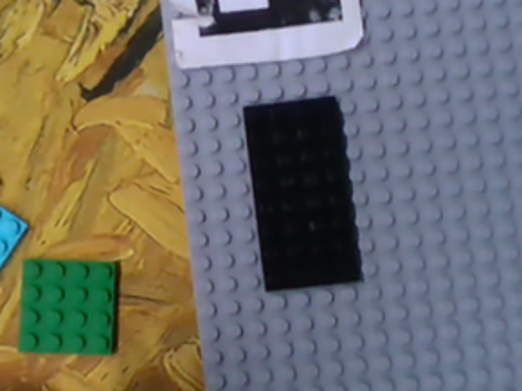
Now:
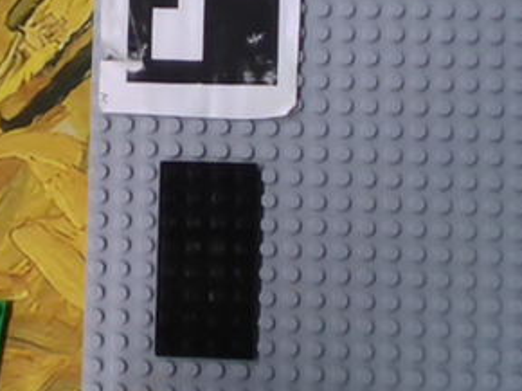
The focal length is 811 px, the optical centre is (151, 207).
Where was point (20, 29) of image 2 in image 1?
[90, 3]
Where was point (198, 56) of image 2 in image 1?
[264, 3]
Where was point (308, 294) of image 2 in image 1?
[402, 212]
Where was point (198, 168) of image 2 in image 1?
[279, 108]
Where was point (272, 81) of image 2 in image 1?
[338, 17]
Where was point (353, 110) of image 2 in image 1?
[417, 34]
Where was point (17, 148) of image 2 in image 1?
[102, 115]
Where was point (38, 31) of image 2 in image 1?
[107, 2]
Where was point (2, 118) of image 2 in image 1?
[84, 88]
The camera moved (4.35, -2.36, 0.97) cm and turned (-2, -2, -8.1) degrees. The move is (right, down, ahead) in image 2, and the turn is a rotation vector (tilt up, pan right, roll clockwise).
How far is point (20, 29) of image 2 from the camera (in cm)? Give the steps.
In image 1: (90, 3)
Lens distortion: small
With the camera's turn undone = (90, 3) rotated by (2, 2, 8.1) degrees = (149, -32)
Disparity in x = 149 - 20 = 129 px
Pixels from centre = 149 - 151 = -2 px
Depth = (focal length · move right - pixels from centre · move ahead) / disparity = (811 · 4.35 - (-2) · 0.97) / 129 = (3527.85 - (-1.94)) / 129 = 3529.79 / 129 = 27.4 cm
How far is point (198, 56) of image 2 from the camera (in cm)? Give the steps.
In image 1: (264, 3)
Lens distortion: small
With the camera's turn undone = (264, 3) rotated by (2, 2, 8.1) degrees = (324, -8)
Disparity in x = 324 - 198 = 126 px
Pixels from centre = 324 - 151 = 173 px
Depth = (focal length · move right - pixels from centre · move ahead) / disparity = (811 · 4.35 - 173 · 0.97) / 126 = (3527.85 - 167.81) / 126 = 3360.04 / 126 = 26.7 cm
